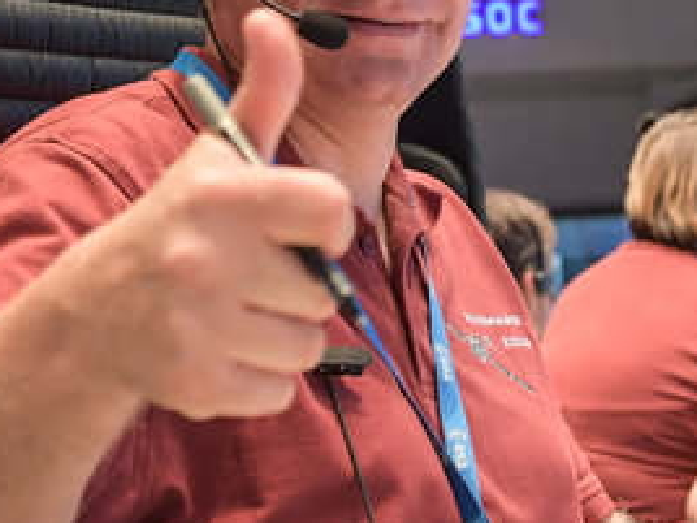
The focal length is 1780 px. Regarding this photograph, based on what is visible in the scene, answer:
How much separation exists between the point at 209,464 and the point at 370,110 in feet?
1.00

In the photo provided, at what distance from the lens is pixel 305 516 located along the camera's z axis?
1.14 m

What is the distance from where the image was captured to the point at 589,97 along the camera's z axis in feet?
28.4

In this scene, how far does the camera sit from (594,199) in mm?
8556

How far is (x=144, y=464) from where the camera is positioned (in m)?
1.09

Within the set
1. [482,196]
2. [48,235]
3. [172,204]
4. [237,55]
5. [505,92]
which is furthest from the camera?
[505,92]

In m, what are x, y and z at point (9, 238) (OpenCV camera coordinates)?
(-0.19, -0.01, 1.03)

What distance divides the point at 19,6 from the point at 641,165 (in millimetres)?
1617

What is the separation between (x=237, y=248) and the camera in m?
0.71

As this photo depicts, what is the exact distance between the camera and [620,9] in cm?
818

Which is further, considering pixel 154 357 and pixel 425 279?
pixel 425 279

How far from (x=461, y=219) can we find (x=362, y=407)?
1.36ft

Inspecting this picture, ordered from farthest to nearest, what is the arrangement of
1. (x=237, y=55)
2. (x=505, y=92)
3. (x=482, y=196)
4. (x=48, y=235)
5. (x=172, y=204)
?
(x=505, y=92) > (x=482, y=196) > (x=237, y=55) > (x=48, y=235) > (x=172, y=204)

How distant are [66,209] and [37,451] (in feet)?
0.76

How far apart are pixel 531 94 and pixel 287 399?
7.90 m

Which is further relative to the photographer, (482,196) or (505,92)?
(505,92)

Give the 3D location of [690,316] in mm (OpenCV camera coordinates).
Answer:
(510, 83, 2634)

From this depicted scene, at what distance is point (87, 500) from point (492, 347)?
443 mm

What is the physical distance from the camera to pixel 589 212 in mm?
8509

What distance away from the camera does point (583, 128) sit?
28.3 feet

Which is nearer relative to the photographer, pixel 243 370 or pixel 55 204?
pixel 243 370

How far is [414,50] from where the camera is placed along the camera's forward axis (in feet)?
4.18

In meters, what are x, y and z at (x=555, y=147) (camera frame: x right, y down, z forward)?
(1.00, -0.55, 8.58)
